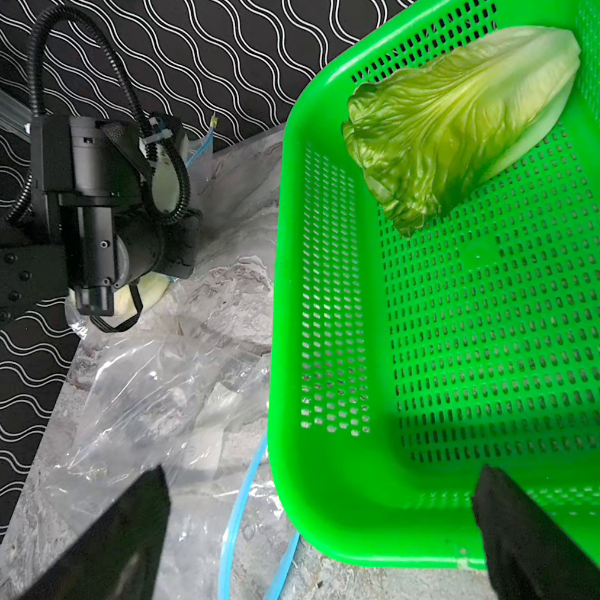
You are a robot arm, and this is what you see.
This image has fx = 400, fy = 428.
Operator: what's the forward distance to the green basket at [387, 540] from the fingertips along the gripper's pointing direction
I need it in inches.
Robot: 1.9 inches
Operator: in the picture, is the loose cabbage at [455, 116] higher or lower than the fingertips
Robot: higher
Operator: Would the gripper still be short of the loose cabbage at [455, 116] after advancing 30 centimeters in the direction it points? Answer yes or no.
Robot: no
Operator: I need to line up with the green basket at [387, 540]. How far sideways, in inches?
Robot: 1.1 inches right
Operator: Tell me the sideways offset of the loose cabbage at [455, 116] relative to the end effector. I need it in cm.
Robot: 8.5 centimeters right
